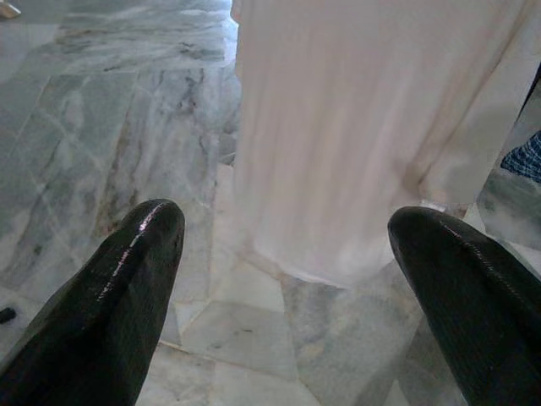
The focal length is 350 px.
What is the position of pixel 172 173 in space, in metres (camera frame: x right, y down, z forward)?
(-0.279, -0.077, 0.937)

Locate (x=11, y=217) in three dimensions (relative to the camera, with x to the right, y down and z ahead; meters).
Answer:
(-0.670, 0.041, 0.858)

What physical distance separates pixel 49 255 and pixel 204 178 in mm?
420

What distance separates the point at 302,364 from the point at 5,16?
5.385 feet

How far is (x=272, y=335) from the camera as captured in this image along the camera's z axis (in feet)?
2.41

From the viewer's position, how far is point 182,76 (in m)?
1.16

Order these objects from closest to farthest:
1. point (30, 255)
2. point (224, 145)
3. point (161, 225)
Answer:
point (161, 225) < point (30, 255) < point (224, 145)

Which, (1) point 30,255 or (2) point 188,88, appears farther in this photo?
(2) point 188,88

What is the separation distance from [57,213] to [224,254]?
0.45 meters

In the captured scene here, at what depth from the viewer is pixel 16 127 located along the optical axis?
1012 mm

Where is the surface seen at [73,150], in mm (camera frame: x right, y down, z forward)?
(-575, -146, 969)

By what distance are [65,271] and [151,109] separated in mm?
544

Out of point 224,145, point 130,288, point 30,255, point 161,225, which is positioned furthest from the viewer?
point 224,145

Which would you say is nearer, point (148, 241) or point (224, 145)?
point (148, 241)

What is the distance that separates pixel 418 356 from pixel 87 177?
938mm

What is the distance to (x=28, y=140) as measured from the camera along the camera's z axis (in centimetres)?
98.5

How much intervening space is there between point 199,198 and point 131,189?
0.618 feet

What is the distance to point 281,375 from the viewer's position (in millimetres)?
696

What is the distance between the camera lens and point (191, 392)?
671 millimetres

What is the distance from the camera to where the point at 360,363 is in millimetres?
718

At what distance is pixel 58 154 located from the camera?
96.2 centimetres

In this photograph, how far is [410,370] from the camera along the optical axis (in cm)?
71.6

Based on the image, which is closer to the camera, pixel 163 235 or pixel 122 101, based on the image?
pixel 163 235
